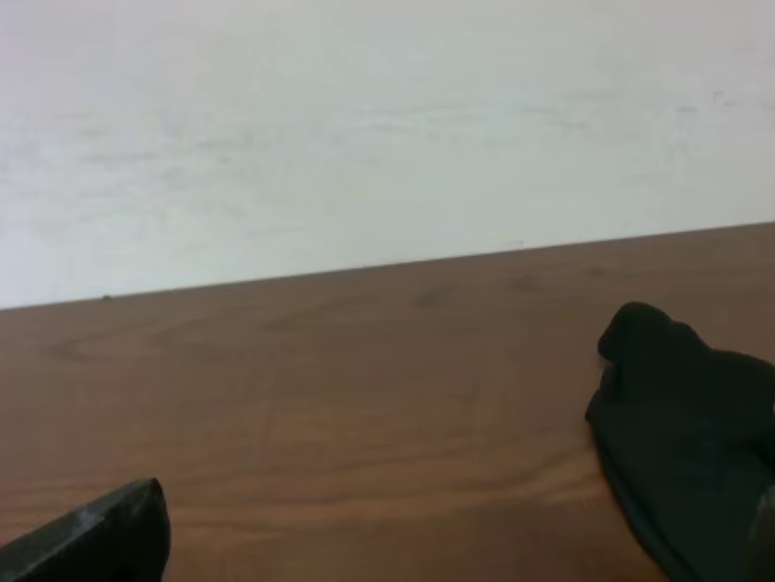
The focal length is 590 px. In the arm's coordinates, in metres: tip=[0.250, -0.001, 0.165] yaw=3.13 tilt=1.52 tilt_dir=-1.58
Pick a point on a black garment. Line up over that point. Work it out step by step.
Black garment: at (697, 444)
Spot straight below the gripper: below the picture
Gap right in the picture ~ 0.106 m
Gap up in the picture ~ 0.175 m
Picture right, in the arm's axes = (cos(yaw), sin(yaw)) = (cos(3.13), sin(3.13)) = (-1.000, 0.012)
Picture up, in the arm's axes = (-sin(yaw), cos(yaw)) = (-0.012, -1.000)
Move = gap right * picture right + gap up * picture up = 0.106 * (-1.000, 0.012) + 0.175 * (-0.012, -1.000) = (-0.108, -0.174) m
Goal = tip + move = (0.250, -0.001) + (-0.108, -0.174) = (0.142, -0.175) m
Distance to move = sqrt((-0.108)**2 + (-0.174)**2) = 0.205 m
Lined up already (within 0.02 m)? 0.205 >= 0.02, so no
